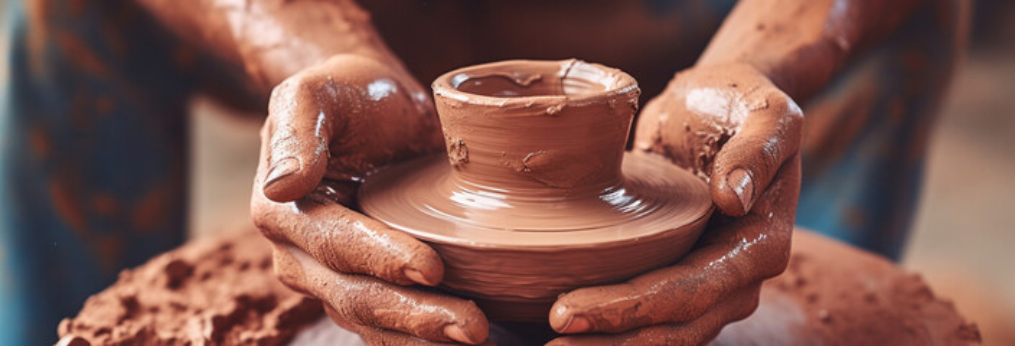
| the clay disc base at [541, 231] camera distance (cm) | 56.0 |
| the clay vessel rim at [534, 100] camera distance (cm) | 55.8 |
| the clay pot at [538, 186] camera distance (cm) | 58.1 |
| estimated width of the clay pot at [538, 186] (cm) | 14.0 |
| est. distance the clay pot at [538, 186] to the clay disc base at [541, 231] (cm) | 2.7 |
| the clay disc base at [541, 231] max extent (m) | 0.139 |
